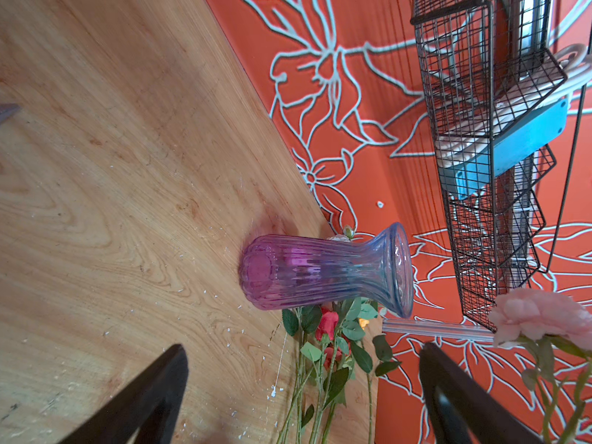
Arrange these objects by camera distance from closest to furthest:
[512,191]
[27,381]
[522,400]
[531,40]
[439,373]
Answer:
[439,373] < [27,381] < [531,40] < [512,191] < [522,400]

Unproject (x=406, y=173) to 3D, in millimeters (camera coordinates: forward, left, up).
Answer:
(507, -230, 94)

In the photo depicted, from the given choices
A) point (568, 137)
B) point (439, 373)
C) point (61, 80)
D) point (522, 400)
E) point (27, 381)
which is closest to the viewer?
point (439, 373)

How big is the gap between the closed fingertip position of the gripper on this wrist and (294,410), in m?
0.43

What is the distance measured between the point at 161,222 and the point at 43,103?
13.2 cm

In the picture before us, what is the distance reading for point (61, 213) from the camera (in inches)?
8.32

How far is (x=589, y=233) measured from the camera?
1.545 feet

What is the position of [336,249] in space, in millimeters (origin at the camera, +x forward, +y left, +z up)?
(308, -50, -31)

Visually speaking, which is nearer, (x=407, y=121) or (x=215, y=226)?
(x=215, y=226)

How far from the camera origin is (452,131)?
29.3cm

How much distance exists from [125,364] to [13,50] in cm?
26.0

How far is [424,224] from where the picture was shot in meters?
0.59

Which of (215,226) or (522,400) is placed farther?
(522,400)

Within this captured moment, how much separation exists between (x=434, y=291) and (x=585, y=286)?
320 millimetres

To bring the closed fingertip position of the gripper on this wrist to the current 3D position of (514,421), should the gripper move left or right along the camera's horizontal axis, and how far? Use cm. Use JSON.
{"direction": "right", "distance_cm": 5.1}

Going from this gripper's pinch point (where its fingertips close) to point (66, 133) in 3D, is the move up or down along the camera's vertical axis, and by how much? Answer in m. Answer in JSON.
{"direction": "up", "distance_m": 0.120}

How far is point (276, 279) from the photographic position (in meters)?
0.33

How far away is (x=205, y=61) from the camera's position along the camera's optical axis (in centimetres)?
35.4

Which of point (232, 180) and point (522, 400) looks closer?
point (232, 180)

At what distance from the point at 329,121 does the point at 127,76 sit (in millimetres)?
325

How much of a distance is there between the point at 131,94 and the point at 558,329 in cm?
44.2

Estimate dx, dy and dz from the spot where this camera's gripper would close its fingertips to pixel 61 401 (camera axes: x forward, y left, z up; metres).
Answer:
(0.107, 0.183, -0.082)

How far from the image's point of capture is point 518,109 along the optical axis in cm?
27.4

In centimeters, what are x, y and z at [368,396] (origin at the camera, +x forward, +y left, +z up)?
(72.9, -21.0, -47.0)

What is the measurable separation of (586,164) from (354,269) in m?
0.44

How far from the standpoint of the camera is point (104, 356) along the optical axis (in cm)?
22.7

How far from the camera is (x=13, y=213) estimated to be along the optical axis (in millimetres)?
190
